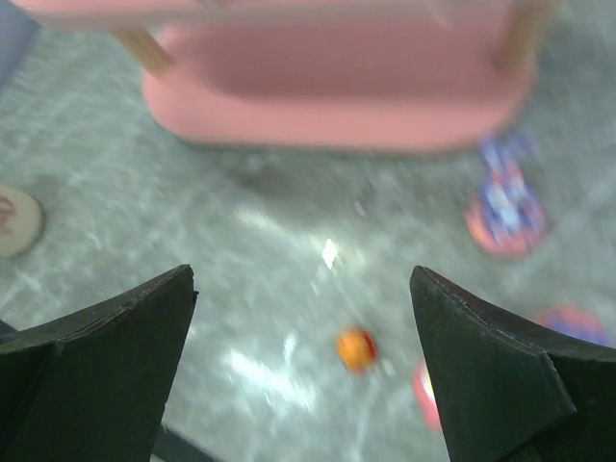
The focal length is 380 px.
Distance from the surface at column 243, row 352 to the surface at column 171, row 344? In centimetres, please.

approx 23.7 cm

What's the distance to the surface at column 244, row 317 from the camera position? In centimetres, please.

35.7 cm or so.

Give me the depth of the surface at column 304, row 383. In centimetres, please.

That's 33.0 cm.

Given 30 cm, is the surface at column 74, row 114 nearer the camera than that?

no

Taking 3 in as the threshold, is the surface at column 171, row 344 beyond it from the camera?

yes

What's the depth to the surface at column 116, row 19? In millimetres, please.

227 mm, roughly.

